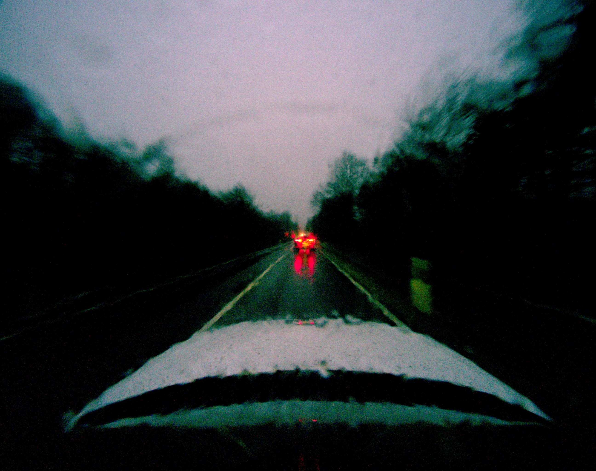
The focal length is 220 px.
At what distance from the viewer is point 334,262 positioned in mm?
12396

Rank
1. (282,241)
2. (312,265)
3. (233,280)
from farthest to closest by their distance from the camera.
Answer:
(282,241)
(312,265)
(233,280)

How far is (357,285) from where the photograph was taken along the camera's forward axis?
6.73 m

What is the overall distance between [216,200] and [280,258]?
2308 centimetres

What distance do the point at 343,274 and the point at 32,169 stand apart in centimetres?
1633

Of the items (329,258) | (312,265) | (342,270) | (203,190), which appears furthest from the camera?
(203,190)

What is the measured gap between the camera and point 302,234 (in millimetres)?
20357

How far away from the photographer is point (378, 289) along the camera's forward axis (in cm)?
632

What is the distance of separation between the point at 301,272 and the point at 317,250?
95.3 inches

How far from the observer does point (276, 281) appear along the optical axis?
7.48 meters

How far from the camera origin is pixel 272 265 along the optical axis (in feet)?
38.8

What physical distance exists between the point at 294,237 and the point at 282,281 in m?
12.7

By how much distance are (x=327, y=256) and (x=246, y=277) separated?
8.44m

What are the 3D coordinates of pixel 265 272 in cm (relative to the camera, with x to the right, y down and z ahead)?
(-152, 156, 924)

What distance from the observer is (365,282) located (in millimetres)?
7395

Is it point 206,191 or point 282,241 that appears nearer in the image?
point 206,191

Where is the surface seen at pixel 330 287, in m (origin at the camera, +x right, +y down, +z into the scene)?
(0.85, 1.56, 6.61)

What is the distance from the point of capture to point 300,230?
66.4ft

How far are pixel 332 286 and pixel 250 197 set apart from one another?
38.6 m

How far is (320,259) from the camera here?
65.3 ft

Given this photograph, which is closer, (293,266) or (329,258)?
(329,258)

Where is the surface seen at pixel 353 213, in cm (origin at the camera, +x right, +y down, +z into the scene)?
(1001, -394, 4305)
